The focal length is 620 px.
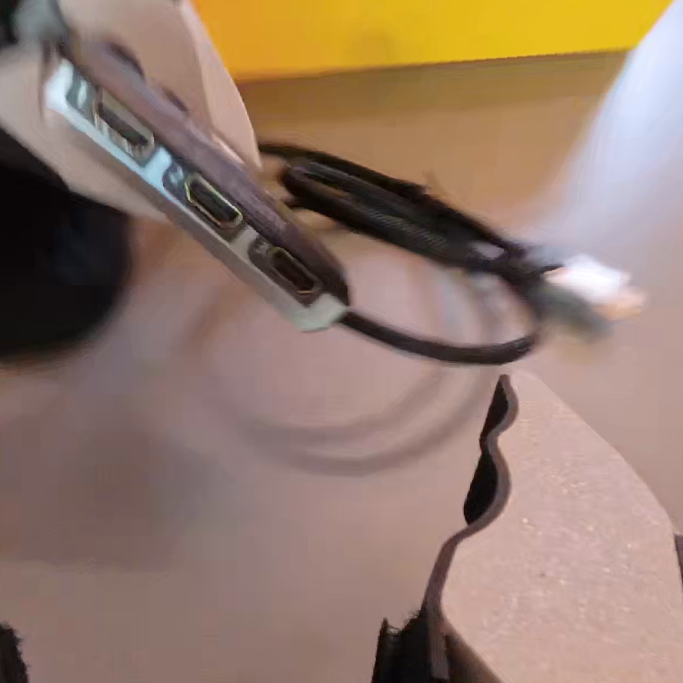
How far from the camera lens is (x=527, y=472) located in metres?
0.10

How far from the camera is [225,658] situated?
193mm

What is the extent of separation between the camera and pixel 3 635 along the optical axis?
179 millimetres

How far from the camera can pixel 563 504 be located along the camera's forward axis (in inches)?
3.71

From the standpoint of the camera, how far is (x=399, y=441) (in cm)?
25.2

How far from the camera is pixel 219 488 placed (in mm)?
226

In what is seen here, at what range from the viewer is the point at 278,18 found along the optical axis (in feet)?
1.09

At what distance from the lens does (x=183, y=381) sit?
24.8 centimetres
